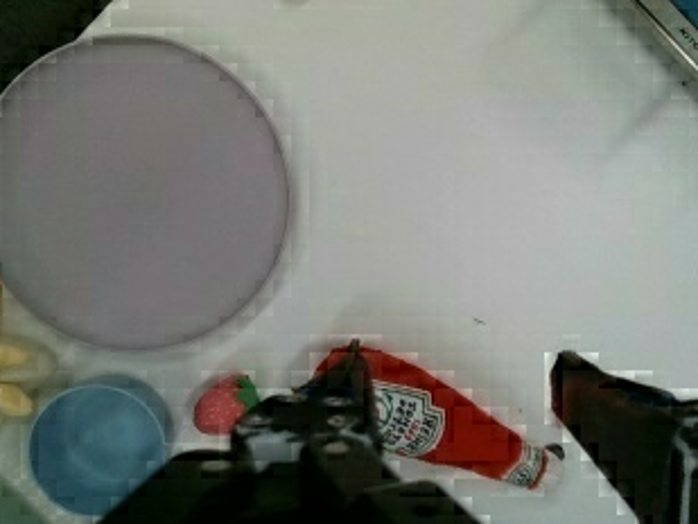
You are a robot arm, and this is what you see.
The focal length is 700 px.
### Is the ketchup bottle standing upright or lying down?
Lying down

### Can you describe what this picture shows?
A robot gripper's dark fingers are over a white table that holds a round plate, a blue cup, a strawberry and a red ketchup bottle.

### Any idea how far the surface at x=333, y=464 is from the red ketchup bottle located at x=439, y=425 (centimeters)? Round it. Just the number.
45

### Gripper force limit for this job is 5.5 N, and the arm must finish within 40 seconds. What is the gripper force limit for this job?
The gripper force limit is 5.5 N.

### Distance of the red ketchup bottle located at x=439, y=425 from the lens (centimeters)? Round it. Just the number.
54

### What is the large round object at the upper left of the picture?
A greyish-purple plate

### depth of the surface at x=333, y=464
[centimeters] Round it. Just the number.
10

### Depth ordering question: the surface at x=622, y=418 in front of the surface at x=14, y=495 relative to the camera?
Yes

